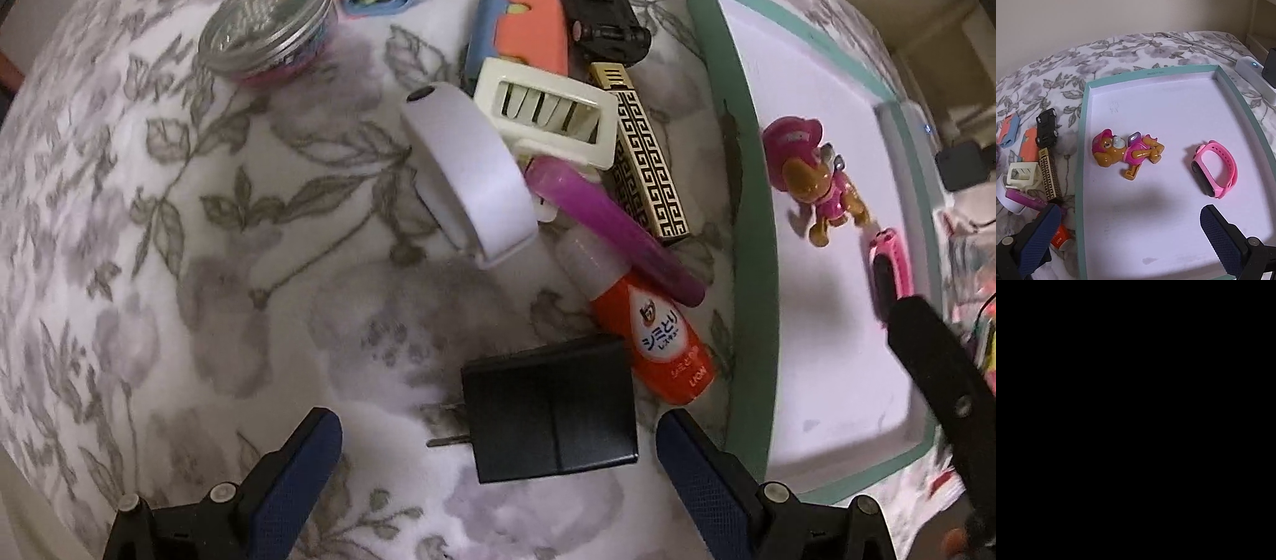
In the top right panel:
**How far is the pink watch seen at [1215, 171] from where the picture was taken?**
18.4 cm

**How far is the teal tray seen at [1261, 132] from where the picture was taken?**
17.5 cm

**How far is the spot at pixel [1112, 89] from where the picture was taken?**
27.9 cm

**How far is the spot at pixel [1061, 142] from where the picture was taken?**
24.2 cm

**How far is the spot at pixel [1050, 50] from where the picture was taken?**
43.8 cm

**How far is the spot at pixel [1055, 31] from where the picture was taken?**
39.5 cm

